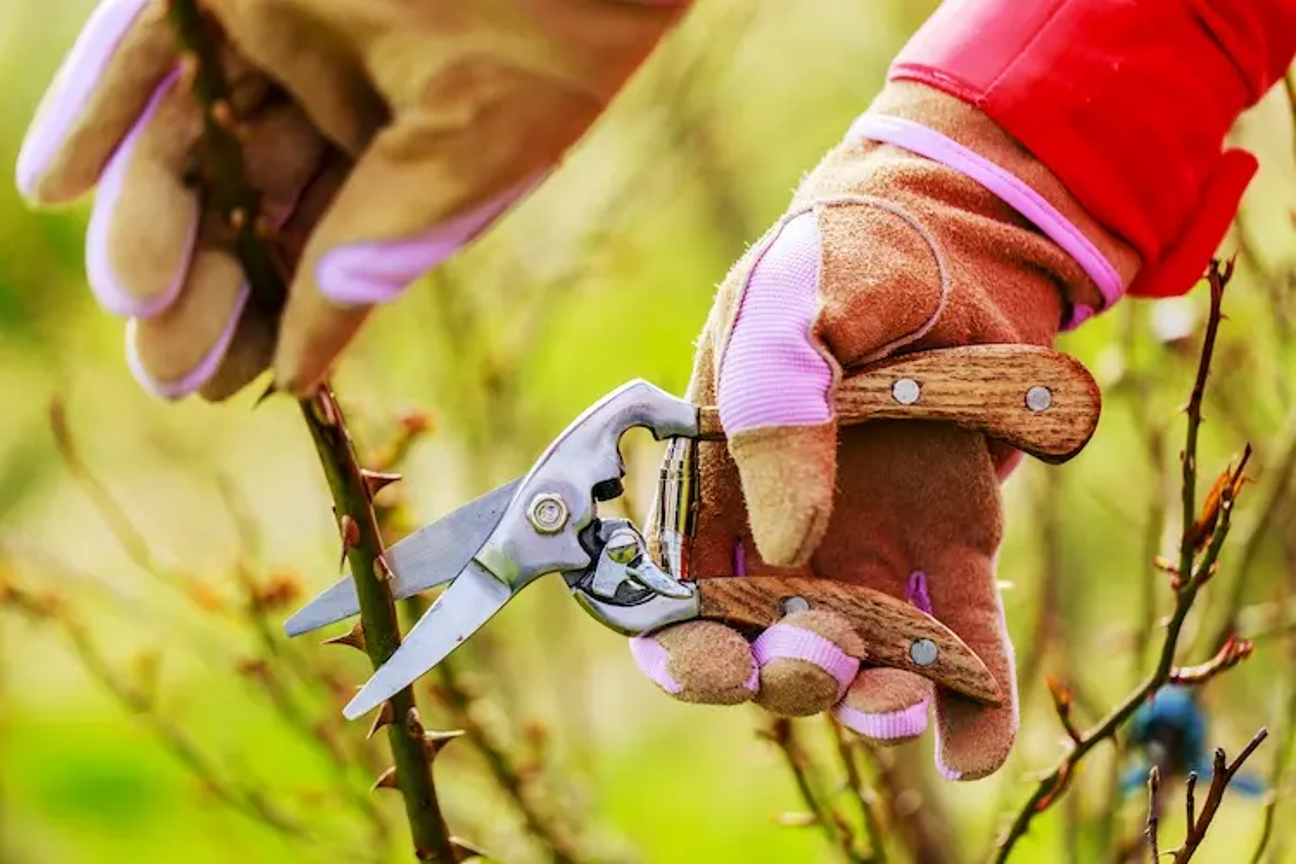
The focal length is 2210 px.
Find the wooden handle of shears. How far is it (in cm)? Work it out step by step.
Location: (973, 394)
Edges: (704, 408), (1101, 398)
Apparent span = sqrt((1101 - 704)^2 + (408 - 398)^2) = 397 px
Physical span: about 9.3 cm
Depth = focal length * physical span / apparent span = 2210 * 9.3 / 397 = 51.8 cm
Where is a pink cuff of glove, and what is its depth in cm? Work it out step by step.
Location: (1006, 194)
Edges: (864, 114), (1124, 291)
Apparent span = sqrt((1124 - 864)^2 + (291 - 114)^2) = 315 px
Physical span: about 7.6 cm
Depth = focal length * physical span / apparent span = 2210 * 7.6 / 315 = 53.3 cm
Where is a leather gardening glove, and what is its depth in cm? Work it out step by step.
Location: (875, 477)
Edges: (807, 711), (947, 99)
Apparent span = sqrt((947 - 807)^2 + (711 - 99)^2) = 628 px
Physical span: about 14.7 cm
Depth = focal length * physical span / apparent span = 2210 * 14.7 / 628 = 51.7 cm
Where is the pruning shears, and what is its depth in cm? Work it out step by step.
Location: (659, 574)
Edges: (285, 622), (1094, 422)
Apparent span = sqrt((1094 - 285)^2 + (622 - 422)^2) = 833 px
Physical span: about 19.6 cm
Depth = focal length * physical span / apparent span = 2210 * 19.6 / 833 = 52.0 cm
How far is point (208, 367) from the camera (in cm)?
46.8
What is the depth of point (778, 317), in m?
0.492
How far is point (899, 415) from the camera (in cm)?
51.0
